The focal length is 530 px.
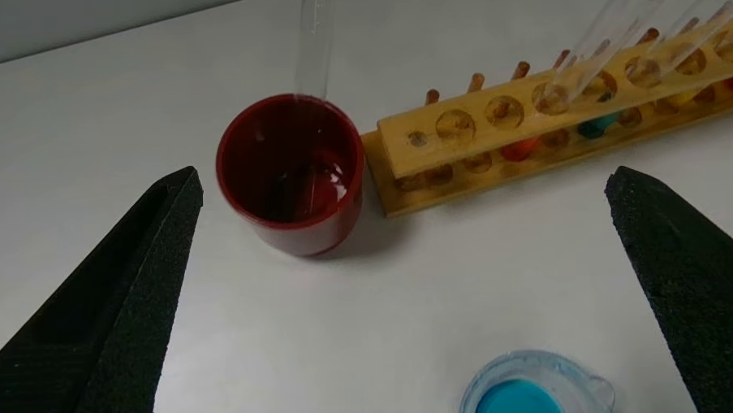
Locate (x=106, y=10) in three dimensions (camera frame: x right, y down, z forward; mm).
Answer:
(-203, -153, 403)

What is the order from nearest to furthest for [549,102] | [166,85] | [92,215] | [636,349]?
[549,102]
[636,349]
[92,215]
[166,85]

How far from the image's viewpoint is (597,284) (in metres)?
0.35

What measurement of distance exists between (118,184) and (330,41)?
19.5cm

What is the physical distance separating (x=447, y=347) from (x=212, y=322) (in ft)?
0.52

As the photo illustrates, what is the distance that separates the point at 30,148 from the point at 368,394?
1.018 feet

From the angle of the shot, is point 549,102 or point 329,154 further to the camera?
point 329,154

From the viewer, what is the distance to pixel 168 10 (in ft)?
1.39

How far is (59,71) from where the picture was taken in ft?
1.36

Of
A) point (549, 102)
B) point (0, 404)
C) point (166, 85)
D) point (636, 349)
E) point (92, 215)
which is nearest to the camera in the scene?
point (0, 404)

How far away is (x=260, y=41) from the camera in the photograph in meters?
0.42

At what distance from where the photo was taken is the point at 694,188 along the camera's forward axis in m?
0.38

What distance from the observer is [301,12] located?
42.4 centimetres

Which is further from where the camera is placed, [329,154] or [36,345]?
[329,154]

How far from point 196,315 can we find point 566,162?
278mm

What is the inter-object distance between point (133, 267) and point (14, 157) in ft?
1.25

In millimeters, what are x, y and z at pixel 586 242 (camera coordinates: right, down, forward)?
(152, 25, 363)

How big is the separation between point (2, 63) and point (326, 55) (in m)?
0.27

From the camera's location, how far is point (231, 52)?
416 mm

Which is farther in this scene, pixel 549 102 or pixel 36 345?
pixel 549 102

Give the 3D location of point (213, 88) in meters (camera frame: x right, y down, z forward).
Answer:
(-0.119, -0.092, 0.406)

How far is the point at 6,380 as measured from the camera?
0.224 ft

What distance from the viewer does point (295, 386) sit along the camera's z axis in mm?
337
